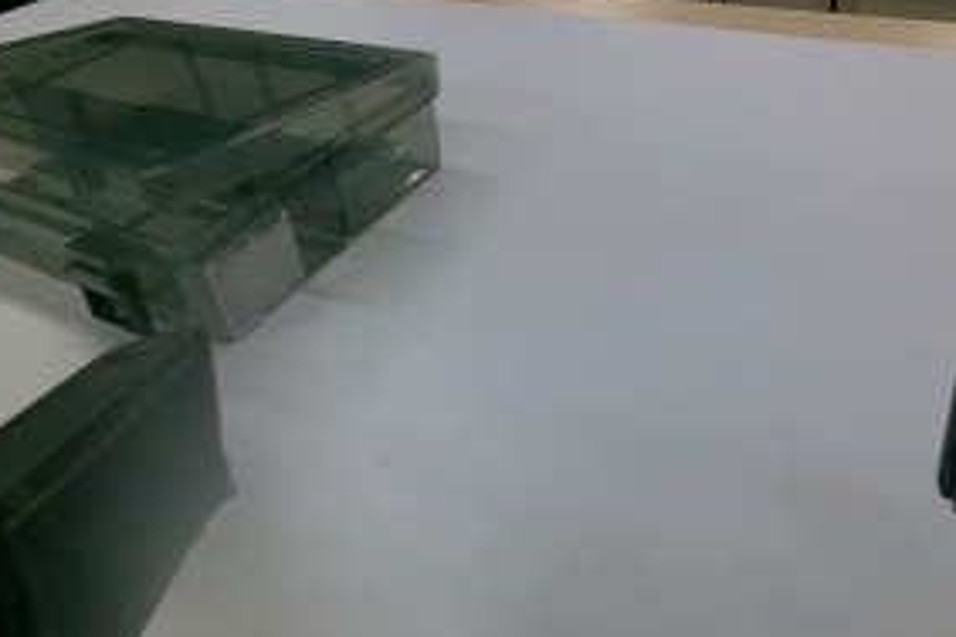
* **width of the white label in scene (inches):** 1.2
